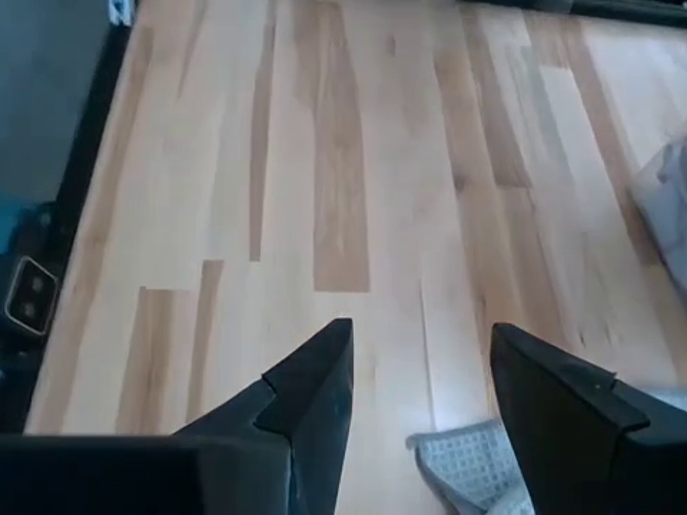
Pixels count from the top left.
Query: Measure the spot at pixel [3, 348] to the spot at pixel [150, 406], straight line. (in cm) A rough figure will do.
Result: Roughly 10 cm.
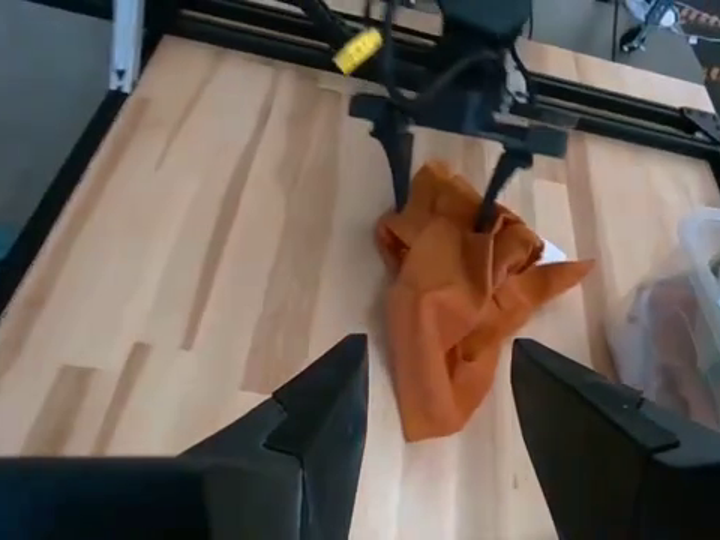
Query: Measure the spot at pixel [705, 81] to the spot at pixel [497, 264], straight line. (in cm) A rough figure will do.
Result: Roughly 269 cm.
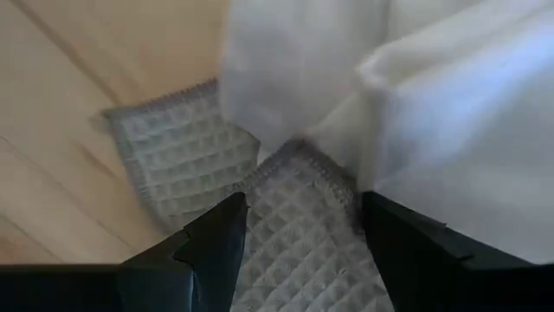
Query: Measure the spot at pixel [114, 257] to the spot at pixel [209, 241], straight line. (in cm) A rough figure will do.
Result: Roughly 10 cm.
